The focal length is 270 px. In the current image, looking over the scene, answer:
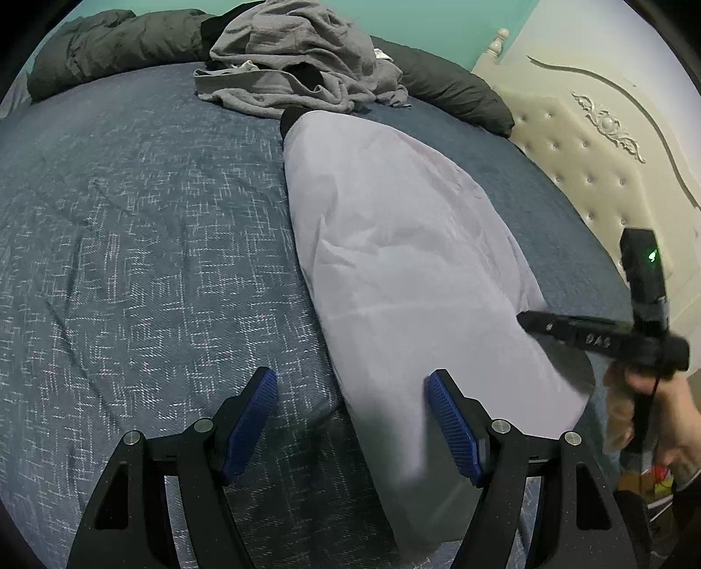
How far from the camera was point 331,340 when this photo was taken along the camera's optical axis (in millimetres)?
138

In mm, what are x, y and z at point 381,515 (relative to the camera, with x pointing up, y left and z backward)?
(-126, -17, -113)

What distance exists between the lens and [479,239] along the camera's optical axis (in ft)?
0.686

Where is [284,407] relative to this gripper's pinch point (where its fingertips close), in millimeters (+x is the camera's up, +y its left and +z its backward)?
(-29, 38, -7)

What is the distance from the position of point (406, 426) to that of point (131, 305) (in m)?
0.169

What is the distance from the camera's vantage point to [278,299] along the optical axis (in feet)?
0.558

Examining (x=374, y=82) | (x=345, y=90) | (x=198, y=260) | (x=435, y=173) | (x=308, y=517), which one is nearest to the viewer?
(x=308, y=517)

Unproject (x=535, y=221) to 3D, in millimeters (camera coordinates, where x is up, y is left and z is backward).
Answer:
(156, -393, -462)

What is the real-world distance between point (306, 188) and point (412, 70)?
0.801m

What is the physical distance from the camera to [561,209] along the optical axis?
60.9cm

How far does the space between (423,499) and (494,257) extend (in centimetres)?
19.7

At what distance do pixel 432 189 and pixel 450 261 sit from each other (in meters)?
0.078

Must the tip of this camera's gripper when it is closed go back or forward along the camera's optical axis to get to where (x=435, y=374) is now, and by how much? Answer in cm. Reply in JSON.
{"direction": "back", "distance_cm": 2.0}

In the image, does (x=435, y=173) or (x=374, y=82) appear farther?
(x=374, y=82)

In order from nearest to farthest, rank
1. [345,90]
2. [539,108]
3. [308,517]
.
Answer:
[308,517]
[345,90]
[539,108]

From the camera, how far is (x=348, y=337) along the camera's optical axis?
5.19 inches

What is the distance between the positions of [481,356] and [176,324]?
0.591 feet

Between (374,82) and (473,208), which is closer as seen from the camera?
(473,208)

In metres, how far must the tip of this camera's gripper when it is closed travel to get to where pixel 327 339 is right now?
0.020

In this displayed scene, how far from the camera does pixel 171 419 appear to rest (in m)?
0.106

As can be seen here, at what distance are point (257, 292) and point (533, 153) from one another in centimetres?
115.1

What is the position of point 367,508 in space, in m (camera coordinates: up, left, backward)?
(-0.120, -0.008, -0.114)

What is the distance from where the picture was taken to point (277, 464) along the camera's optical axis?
11.5 cm

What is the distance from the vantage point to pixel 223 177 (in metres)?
0.203

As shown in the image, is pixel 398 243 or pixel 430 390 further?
pixel 398 243

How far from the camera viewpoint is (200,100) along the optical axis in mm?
274

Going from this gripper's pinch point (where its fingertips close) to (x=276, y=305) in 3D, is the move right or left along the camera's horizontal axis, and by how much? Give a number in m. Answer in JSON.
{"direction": "left", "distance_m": 0.048}
